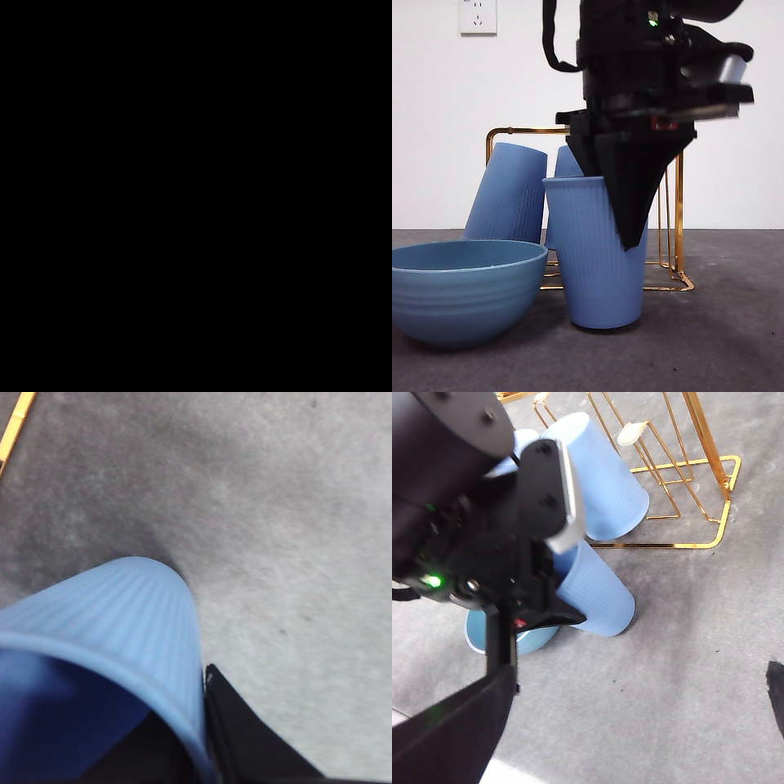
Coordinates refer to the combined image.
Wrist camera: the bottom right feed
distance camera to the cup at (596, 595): 30.9 cm
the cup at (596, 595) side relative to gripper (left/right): left
